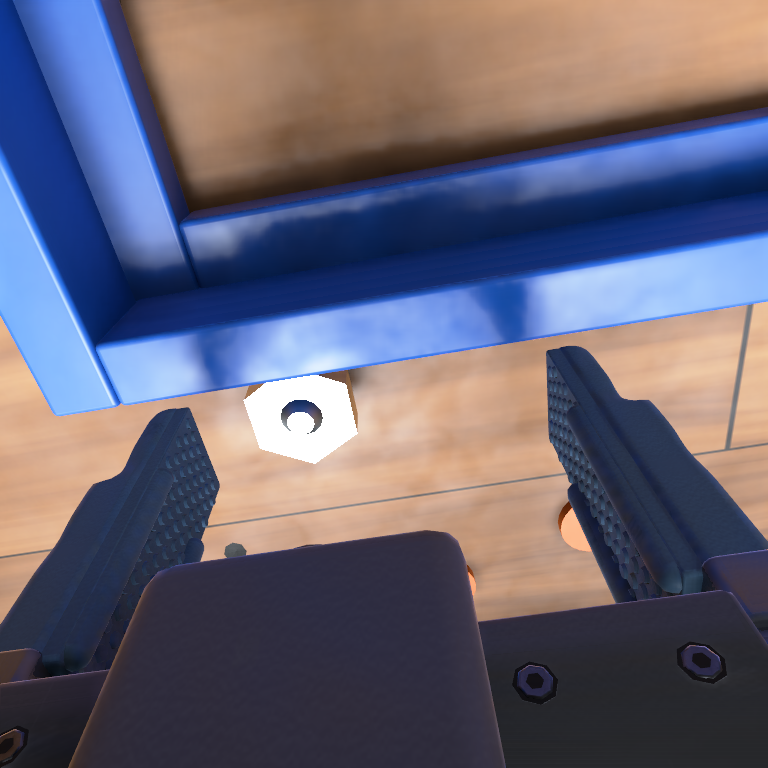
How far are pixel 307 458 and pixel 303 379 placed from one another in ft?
0.116

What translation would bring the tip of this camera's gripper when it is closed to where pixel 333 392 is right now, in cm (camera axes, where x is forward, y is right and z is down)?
(5.1, -1.5, -0.7)

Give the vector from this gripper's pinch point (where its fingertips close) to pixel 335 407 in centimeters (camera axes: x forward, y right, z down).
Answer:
(5.5, -1.5, -0.2)

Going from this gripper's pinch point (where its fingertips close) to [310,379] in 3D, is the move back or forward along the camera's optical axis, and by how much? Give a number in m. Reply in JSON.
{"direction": "forward", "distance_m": 0.048}

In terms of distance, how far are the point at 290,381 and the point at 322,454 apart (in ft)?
0.112

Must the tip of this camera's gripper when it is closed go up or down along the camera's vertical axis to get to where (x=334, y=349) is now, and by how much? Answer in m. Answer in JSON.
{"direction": "up", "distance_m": 0.021}

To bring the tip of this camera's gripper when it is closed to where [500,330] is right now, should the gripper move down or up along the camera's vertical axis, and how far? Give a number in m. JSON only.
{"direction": "up", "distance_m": 0.026}

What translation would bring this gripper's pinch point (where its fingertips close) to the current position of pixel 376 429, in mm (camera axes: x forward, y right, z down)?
(94, 0, 10)

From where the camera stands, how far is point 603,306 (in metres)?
0.166

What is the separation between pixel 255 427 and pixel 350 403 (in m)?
0.037

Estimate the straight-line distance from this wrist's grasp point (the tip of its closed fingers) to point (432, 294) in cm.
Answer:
4.0

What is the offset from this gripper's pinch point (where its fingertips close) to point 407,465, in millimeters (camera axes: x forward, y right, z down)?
(104, 14, 27)

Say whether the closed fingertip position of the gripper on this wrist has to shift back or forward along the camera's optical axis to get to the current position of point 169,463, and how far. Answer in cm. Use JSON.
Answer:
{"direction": "back", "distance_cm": 2.3}

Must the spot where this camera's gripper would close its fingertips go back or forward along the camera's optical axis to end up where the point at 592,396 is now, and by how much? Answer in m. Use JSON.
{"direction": "back", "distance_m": 0.032}

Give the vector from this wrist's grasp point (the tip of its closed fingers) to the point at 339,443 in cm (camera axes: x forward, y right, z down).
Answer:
(6.3, -1.4, 1.3)

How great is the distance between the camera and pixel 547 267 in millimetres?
162

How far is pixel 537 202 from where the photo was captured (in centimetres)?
18.8

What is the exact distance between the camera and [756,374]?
0.798 ft

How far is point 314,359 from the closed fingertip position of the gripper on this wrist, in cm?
2.9

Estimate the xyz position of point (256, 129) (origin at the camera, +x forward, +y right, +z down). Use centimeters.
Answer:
(19.1, -4.3, -8.5)
